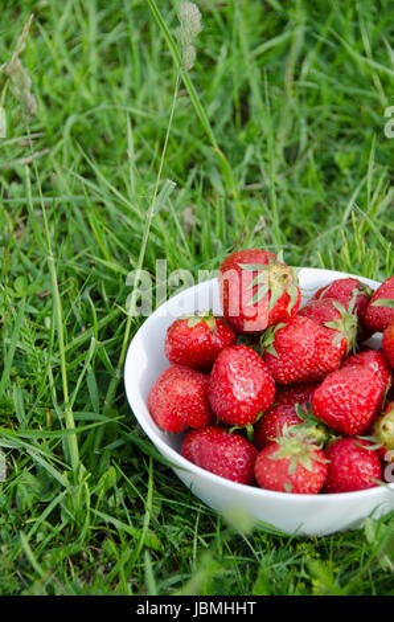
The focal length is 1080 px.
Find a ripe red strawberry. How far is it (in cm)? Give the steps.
Location: (257, 290)
Edges: (230, 256), (279, 320)
Apparent size = sqrt((279 - 230)^2 + (320 - 256)^2) = 81 px
Real size ≈ 3.7 cm
Depth = focal length * real size / apparent size = 1080 * 3.7 / 81 = 49.3 cm
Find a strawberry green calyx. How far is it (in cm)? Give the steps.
Location: (273, 282)
Edges: (238, 264), (298, 297)
Apparent size = sqrt((298 - 238)^2 + (297 - 264)^2) = 68 px
Real size ≈ 3.1 cm
Depth = focal length * real size / apparent size = 1080 * 3.1 / 68 = 49.2 cm
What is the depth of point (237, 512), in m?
0.468
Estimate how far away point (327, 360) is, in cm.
49.6
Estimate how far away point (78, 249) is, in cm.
63.4
